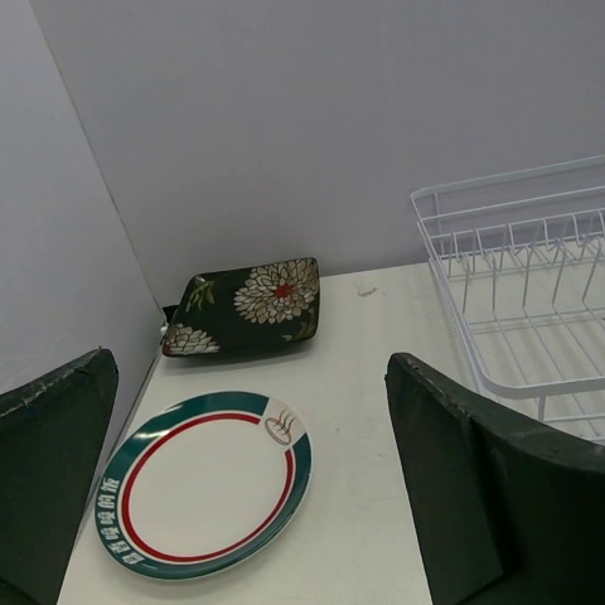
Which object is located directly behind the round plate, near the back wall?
The dark floral-patterned dish
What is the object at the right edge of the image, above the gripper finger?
It is a white wire dish rack.
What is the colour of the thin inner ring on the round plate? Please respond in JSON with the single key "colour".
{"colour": "red"}
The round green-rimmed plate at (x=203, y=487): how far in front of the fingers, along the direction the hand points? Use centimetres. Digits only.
7.3
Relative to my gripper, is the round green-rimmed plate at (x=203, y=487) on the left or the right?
left
